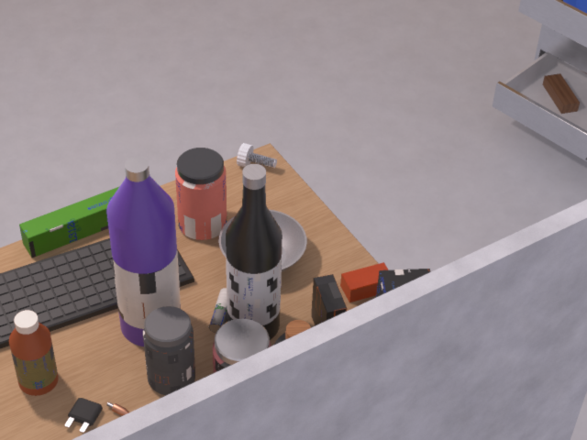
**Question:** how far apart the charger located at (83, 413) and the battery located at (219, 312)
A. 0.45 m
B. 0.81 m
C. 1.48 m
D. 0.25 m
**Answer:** D

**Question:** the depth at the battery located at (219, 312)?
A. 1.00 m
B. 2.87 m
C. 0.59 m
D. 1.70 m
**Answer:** D

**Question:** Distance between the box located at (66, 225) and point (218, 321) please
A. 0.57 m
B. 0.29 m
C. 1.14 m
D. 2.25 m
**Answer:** B

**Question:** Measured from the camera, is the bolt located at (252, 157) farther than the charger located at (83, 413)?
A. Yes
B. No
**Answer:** A

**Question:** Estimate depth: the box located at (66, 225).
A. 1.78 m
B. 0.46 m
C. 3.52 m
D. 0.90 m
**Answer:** A

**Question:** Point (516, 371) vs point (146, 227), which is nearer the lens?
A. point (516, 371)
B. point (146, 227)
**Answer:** A

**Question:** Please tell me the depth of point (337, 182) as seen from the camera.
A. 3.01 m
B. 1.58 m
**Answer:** A

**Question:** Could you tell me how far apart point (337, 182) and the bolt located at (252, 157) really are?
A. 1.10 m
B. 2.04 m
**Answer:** A

